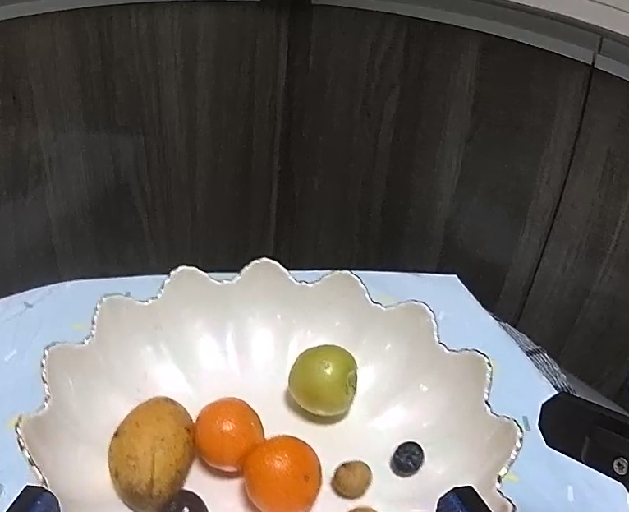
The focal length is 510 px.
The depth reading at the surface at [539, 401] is thirty-eight centimetres.
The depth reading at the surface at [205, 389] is thirty-four centimetres.
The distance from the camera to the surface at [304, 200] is seventy centimetres.
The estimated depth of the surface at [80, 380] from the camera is twenty-eight centimetres.
